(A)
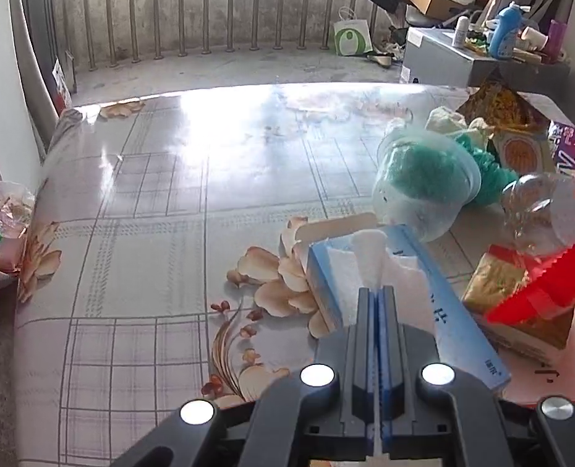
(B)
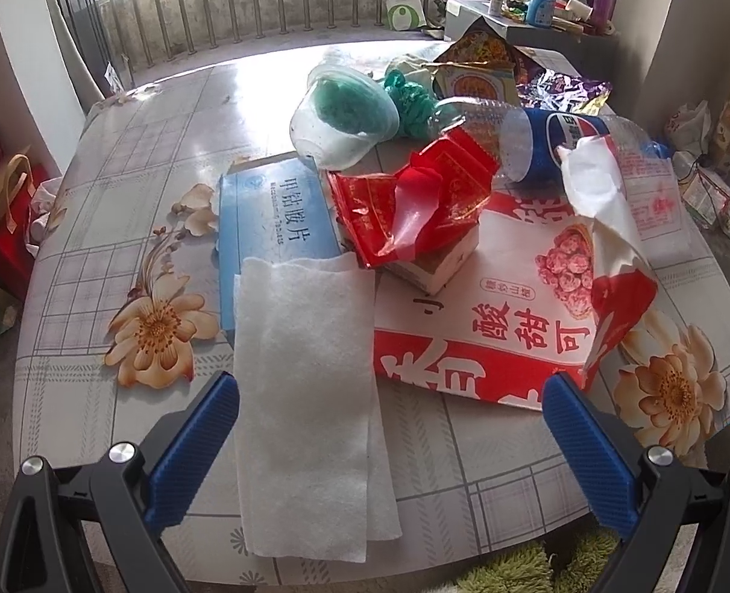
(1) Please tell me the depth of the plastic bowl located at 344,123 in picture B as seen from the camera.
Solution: 286 mm
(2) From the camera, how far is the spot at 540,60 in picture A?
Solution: 955 mm
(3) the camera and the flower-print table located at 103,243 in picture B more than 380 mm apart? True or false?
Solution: false
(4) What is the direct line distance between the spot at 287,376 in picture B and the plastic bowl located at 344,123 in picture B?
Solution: 218 mm
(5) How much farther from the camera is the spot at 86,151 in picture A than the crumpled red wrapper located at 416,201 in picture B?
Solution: 190 mm
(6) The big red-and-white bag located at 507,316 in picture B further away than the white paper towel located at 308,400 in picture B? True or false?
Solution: true
